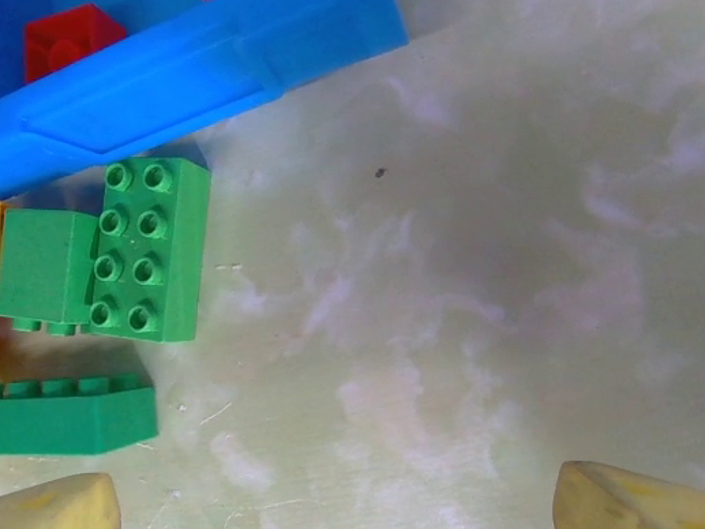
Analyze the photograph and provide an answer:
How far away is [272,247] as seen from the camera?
188mm

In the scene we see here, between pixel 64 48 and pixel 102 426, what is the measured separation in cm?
13.5

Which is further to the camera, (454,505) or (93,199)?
(93,199)

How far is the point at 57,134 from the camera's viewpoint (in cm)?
16.1

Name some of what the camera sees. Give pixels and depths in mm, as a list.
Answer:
- flat green brick [146, 251]: 179 mm
- low green brick [56, 415]: 168 mm

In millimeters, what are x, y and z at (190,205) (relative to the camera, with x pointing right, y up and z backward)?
(-57, 21, -185)

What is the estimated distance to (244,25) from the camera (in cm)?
13.6

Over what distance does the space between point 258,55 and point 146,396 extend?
0.125 m

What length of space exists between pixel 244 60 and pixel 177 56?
0.018 metres

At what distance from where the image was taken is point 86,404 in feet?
0.546

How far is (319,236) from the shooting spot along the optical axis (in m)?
0.183

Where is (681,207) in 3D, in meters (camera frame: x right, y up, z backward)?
(0.093, 0.016, -0.155)

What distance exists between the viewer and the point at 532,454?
158 mm

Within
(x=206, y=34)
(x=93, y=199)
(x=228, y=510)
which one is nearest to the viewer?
(x=206, y=34)

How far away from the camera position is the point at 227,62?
14.8cm

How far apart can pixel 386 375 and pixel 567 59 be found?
0.113 metres

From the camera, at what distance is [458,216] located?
6.75 inches
